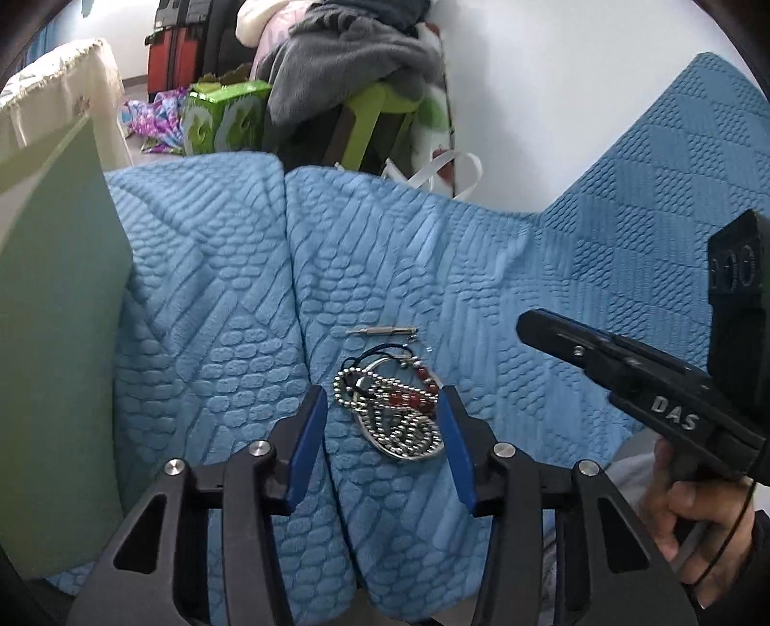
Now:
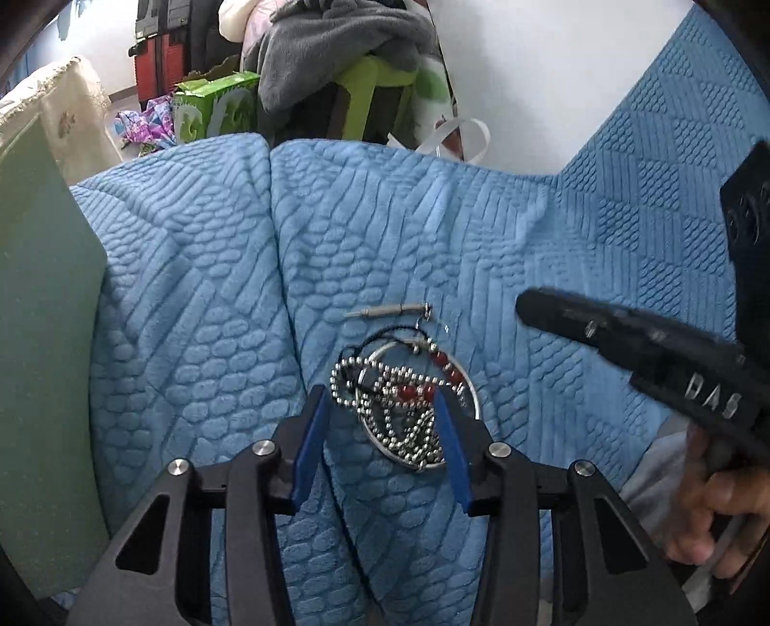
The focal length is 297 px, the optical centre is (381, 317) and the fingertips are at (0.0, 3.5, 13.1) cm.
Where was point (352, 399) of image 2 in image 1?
[351, 401]
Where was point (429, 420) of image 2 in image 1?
[411, 421]
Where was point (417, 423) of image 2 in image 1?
[402, 423]
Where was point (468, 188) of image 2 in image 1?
[457, 224]
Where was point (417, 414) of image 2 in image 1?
[402, 416]
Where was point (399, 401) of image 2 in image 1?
[388, 405]
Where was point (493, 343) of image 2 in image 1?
[467, 363]
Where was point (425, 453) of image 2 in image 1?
[408, 447]
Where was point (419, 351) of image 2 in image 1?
[406, 366]
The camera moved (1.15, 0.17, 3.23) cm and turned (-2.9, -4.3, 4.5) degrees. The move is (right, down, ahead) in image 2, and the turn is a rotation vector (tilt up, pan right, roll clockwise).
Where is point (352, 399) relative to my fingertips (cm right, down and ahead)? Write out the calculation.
In image 1: (351, 401)
Lens distortion: small
Without the rotation = (351, 401) rotated by (2.9, 4.3, -4.5) degrees = (380, 386)
Parallax in x = 380 − 352 = 28 px
Pixels from centre = 380 − 381 = -1 px
Depth = (focal length × move right − pixels from centre × move ahead) ÷ parallax = (297 × 1.15 − (-1) × 3.23) ÷ 28 = (341.55 − (-3.23)) ÷ 28 = 344.78 ÷ 28 = 12.3 cm
Right of the camera = (x − centre x) × depth ÷ focal length = (352 − 381) × 12.3 ÷ 297 = -1.2 cm
Down from the camera = (y − centre y) × depth ÷ focal length = (399 − 317) × 12.3 ÷ 297 = 3.4 cm
Offset = (right, down, depth) − fingertips = (-1.2, 3.4, 12.3) − (0.0, 3.5, 13.1) = (-1.2, -0.1, -0.8) cm
Between the fingers? yes
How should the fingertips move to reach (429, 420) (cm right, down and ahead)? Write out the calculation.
In image 1: (411, 421)
Lens distortion: small
Without the rotation = (411, 421) rotated by (2.9, 4.3, -4.5) degrees = (441, 402)
Parallax in y = 402 − 420 = -18 px
Pixels from centre = 402 − 317 = 85 px
Depth = (focal length × move down − pixels from centre × move ahead) ÷ parallax = (297 × 0.17 − 85 × 3.23) ÷ (-18) = (50.49 − 274.55) ÷ (-18) = -224.06 ÷ (-18) = 12.4 cm
Right of the camera ≈ 2.1 cm
Down from the camera ≈ 4.5 cm
Offset = (right, down, depth) − fingertips = (2.1, 4.5, 12.4) − (0.0, 3.5, 13.1) = (2.1, 1.0, -0.7) cm
Between the fingers? maybe
